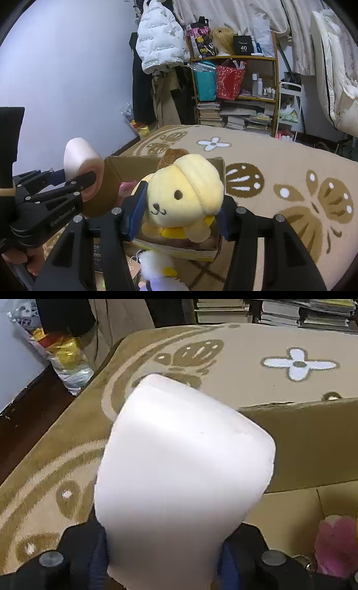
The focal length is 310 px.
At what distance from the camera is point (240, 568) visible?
3.12 inches

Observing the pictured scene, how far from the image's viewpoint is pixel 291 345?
0.469 meters

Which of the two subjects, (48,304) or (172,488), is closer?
(172,488)

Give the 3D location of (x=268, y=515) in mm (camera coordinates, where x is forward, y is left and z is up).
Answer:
(270, -80, -65)

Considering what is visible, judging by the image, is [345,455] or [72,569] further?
[345,455]

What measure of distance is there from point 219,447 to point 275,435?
15.1cm

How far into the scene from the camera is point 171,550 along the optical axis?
9.6 cm

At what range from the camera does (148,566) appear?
10.1 centimetres

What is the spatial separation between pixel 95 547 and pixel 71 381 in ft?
3.853

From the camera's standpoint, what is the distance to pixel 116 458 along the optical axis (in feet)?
0.292

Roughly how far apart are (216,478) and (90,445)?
1.044 ft

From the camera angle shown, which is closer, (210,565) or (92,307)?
(210,565)

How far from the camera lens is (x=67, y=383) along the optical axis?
1.165 m

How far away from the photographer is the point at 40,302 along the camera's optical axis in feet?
2.919

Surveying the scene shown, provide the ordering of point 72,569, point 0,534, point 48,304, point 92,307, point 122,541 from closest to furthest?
point 72,569 < point 122,541 < point 0,534 < point 48,304 < point 92,307

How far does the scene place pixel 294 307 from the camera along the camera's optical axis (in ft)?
3.303

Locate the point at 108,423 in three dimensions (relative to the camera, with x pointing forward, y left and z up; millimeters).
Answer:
(406, 93, 27)

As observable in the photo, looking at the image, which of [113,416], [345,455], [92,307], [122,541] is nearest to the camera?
[122,541]

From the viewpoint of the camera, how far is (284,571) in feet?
0.244

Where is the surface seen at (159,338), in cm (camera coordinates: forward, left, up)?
(56.9, 3.6, 20.0)

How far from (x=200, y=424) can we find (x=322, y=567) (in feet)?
0.545

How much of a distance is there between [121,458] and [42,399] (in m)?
1.257

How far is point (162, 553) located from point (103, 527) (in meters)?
0.020
